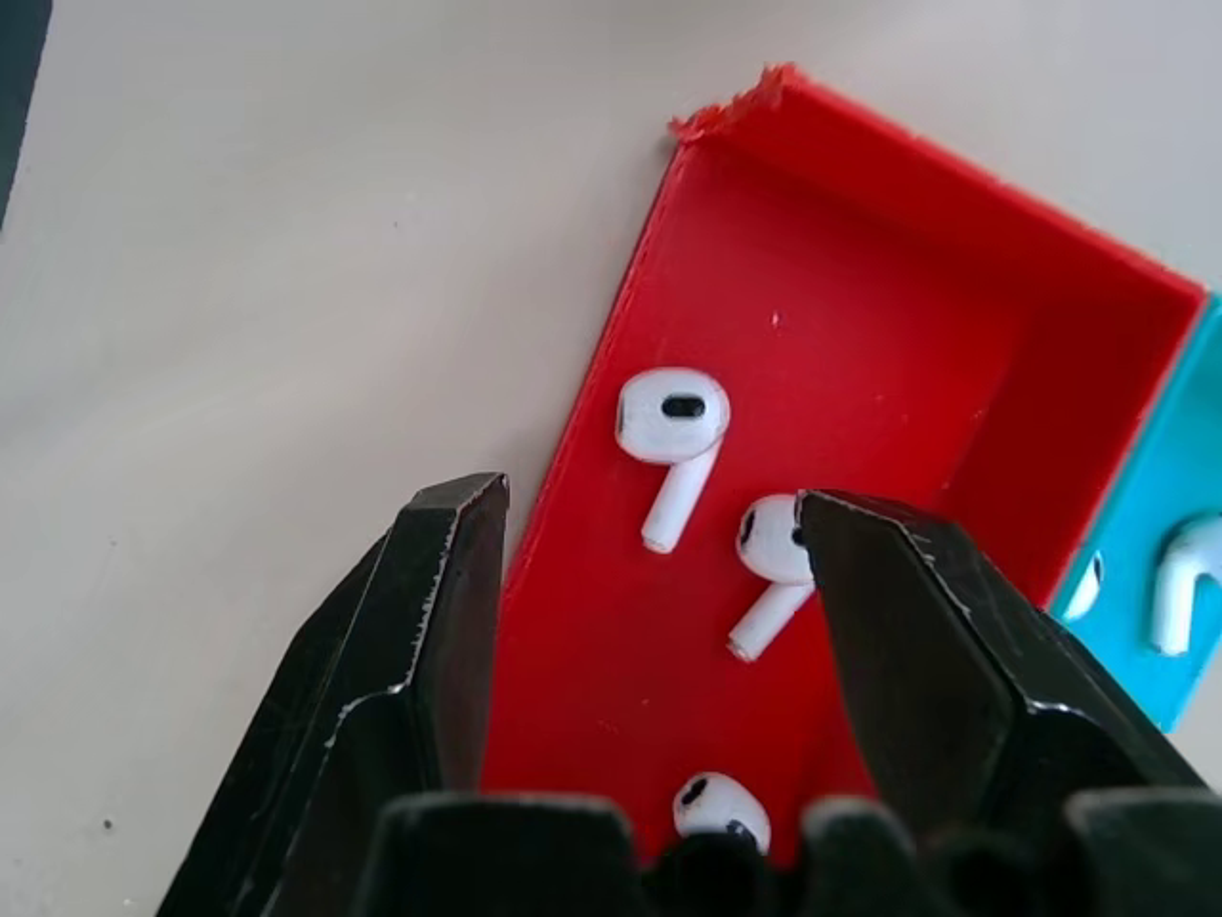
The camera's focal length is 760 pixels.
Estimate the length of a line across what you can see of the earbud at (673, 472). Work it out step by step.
Physical span ≈ 3.0 cm
Edges: (673, 369), (673, 549)
Apparent span = 549 − 369 = 180 px
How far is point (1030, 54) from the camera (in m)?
0.121
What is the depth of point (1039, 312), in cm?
12.7
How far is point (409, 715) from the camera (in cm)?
6.1
